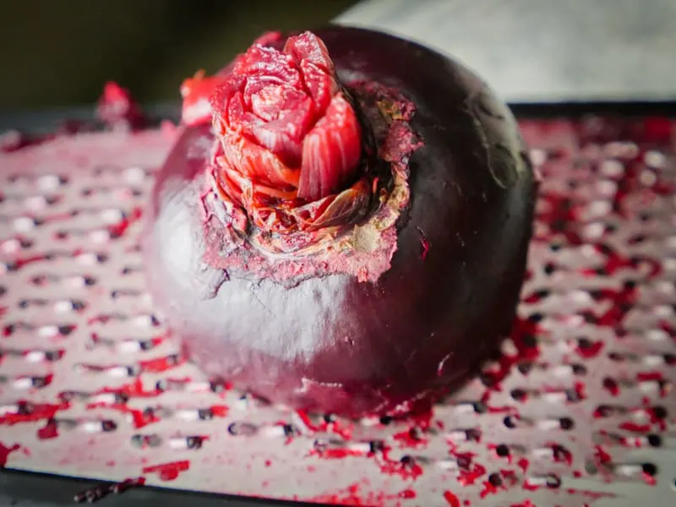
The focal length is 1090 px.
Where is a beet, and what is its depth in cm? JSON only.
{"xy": [357, 293], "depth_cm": 20.8}
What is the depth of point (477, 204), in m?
0.215
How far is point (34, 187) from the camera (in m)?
0.280
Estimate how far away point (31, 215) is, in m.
0.274
